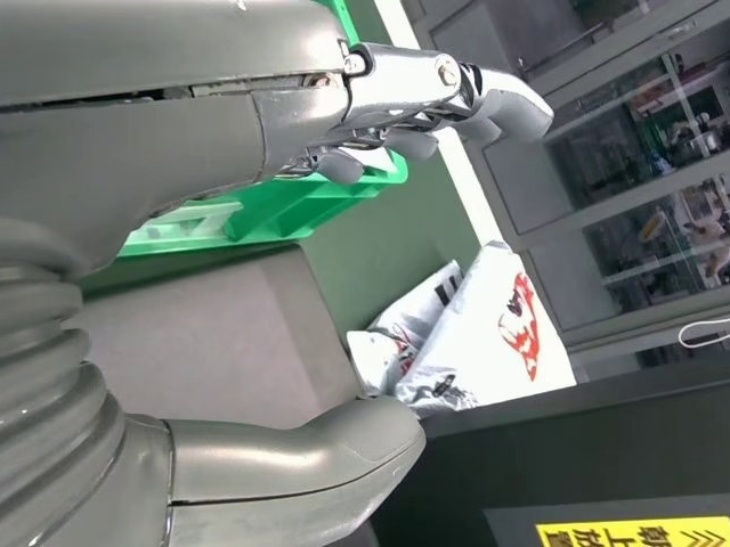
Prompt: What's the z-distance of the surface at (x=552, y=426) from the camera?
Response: The surface at (x=552, y=426) sits about 24.3 cm away.

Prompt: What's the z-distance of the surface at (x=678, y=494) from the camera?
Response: The surface at (x=678, y=494) sits about 21.2 cm away.

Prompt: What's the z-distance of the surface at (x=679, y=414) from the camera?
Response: The surface at (x=679, y=414) sits about 20.6 cm away.

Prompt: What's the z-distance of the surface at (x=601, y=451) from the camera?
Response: The surface at (x=601, y=451) sits about 23.0 cm away.

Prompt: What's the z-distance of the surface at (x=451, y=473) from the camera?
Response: The surface at (x=451, y=473) sits about 28.6 cm away.

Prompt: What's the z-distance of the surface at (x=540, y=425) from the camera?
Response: The surface at (x=540, y=425) sits about 24.7 cm away.

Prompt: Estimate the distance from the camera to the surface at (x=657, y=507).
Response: About 21.8 cm from the camera.

